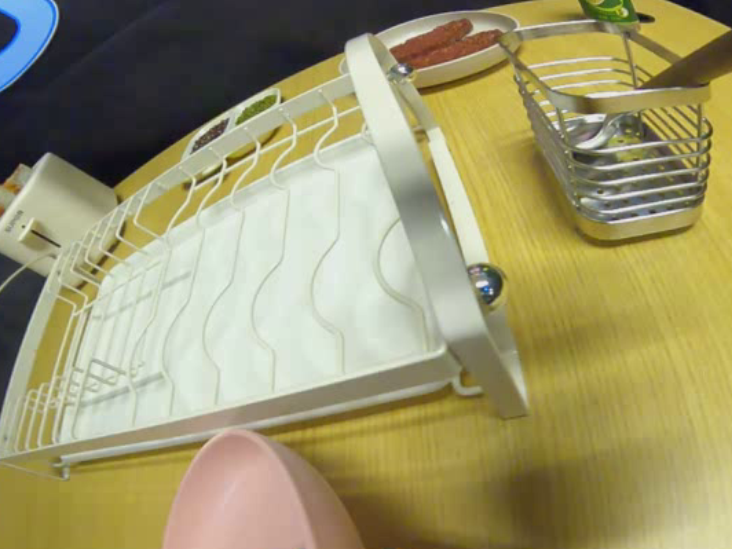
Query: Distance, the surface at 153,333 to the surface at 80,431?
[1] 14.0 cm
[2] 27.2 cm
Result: 1
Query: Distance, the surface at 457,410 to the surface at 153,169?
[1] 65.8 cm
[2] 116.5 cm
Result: 1
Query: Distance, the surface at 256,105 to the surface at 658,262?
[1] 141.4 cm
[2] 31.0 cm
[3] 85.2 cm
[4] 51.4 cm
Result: 4
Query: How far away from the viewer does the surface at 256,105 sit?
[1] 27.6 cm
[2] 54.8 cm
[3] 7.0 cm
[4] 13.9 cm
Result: 2
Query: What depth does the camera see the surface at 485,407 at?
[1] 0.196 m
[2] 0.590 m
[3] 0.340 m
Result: 1
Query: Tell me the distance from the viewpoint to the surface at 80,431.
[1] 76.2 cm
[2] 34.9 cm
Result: 2
